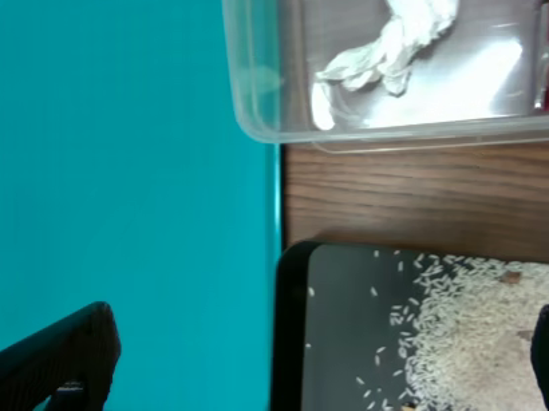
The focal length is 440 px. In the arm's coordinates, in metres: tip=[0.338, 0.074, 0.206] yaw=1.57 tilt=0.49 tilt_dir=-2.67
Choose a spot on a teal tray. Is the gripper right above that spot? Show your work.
Teal tray: at (119, 192)
Where the gripper would land: (396, 220)
Gap right in the image ≈ -0.228 m
Gap up in the image ≈ 0.016 m
Image right, in the arm's axes = (cos(yaw), sin(yaw)) = (cos(1.57), sin(1.57)) = (0.001, 1.000)
Image up, in the arm's axes = (-sin(yaw), cos(yaw)) = (-1.000, 0.001)
Move = gap right · image right + gap up · image up = -0.228 · (0.001, 1.000) + 0.016 · (-1.000, 0.001) = (-0.016, -0.228) m
Goal = tip + move = (0.338, 0.074) + (-0.016, -0.228) = (0.322, -0.154) m
Length of the move = √((-0.016)² + (-0.228)²) = 0.229 m
Lined up (within 0.02 m)? 0.229 ≥ 0.02, so no
